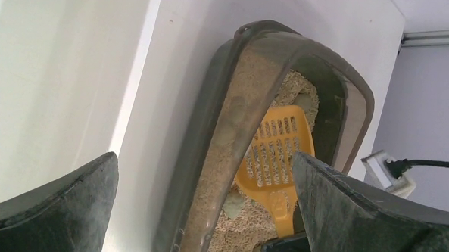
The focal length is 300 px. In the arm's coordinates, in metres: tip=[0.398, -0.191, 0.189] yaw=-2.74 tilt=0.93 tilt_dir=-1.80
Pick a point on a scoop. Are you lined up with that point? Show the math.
Scoop: at (264, 176)
Going straight down, the gripper lands at: (94, 120)
Gap right in the picture ≈ 0.178 m
Gap up in the picture ≈ -0.081 m
Picture right, in the arm's axes = (cos(yaw), sin(yaw)) = (cos(-2.74), sin(-2.74)) = (-0.920, -0.391)
Picture up, in the arm's axes = (-sin(yaw), cos(yaw)) = (0.391, -0.920)
Move = gap right × picture right + gap up × picture up = 0.178 × (-0.920, -0.391) + (-0.081) × (0.391, -0.920) = (-0.195, 0.005) m
Goal = tip + move = (0.398, -0.191) + (-0.195, 0.005) = (0.203, -0.186) m
Length of the move = √((-0.195)² + 0.005²) = 0.195 m
Lined up (within 0.02 m)? 0.195 ≥ 0.02, so no
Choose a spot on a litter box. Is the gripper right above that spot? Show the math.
Litter box: at (249, 66)
Going straight down, the gripper lands at: (94, 120)
Gap right in the picture ≈ 0.131 m
Gap up in the picture ≈ 0.050 m
Picture right, in the arm's axes = (cos(yaw), sin(yaw)) = (cos(-2.74), sin(-2.74)) = (-0.920, -0.391)
Picture up, in the arm's axes = (-sin(yaw), cos(yaw)) = (0.391, -0.920)
Move = gap right × picture right + gap up × picture up = 0.131 × (-0.920, -0.391) + 0.050 × (0.391, -0.920) = (-0.101, -0.097) m
Goal = tip + move = (0.398, -0.191) + (-0.101, -0.097) = (0.297, -0.288) m
Length of the move = √((-0.101)² + (-0.097)²) = 0.140 m
Lined up (within 0.02 m)? 0.140 ≥ 0.02, so no
